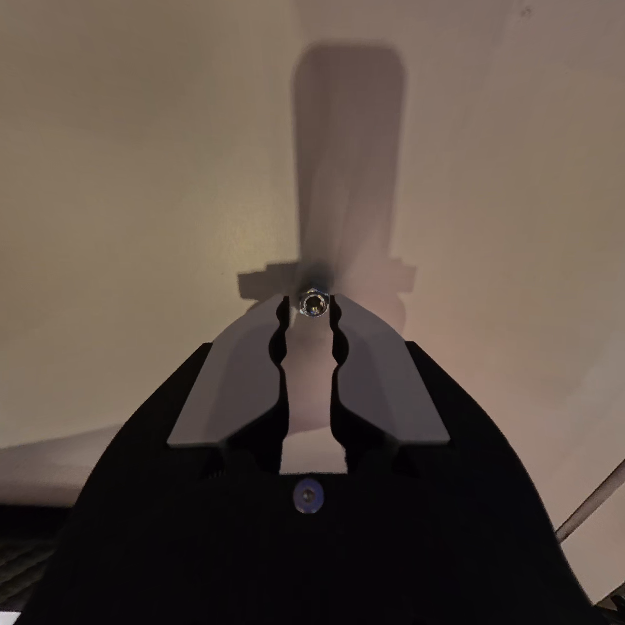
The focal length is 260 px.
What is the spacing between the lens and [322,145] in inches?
4.82

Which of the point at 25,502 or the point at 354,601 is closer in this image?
the point at 354,601

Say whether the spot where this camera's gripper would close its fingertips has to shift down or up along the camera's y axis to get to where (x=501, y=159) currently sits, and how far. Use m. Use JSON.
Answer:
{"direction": "up", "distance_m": 0.069}

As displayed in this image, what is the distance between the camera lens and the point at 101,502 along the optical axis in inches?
2.07

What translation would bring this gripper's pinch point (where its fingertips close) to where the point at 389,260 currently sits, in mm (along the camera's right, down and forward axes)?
(45, -23, 2)

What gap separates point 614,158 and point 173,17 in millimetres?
212

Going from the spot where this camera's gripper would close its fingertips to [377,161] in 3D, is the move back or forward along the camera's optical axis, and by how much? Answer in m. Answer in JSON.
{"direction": "back", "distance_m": 0.018}

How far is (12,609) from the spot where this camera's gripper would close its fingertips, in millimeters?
384

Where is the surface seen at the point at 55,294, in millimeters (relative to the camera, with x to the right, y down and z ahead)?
(-139, -10, 142)

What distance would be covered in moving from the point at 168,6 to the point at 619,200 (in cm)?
23.2

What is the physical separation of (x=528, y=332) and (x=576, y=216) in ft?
0.236

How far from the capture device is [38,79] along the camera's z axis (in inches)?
4.17

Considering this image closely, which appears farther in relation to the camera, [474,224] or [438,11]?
[474,224]

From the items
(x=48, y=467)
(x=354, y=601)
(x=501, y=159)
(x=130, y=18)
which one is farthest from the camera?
(x=48, y=467)

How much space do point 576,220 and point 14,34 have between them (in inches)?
10.60

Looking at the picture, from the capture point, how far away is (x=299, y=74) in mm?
111

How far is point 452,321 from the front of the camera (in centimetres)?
16.7

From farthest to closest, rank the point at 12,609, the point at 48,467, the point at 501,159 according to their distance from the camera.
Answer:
the point at 12,609 → the point at 48,467 → the point at 501,159

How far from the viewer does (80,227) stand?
0.425 ft

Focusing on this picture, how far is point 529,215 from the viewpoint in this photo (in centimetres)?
14.2

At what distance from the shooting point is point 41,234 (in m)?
0.130

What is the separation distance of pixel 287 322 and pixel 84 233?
11.1 centimetres

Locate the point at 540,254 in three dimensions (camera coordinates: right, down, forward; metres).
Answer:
(0.132, -0.033, 0.152)

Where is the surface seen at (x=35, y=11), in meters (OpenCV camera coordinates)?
(-0.104, -0.113, 0.098)

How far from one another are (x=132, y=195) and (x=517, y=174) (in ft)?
0.626

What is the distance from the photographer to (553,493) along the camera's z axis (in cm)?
25.2
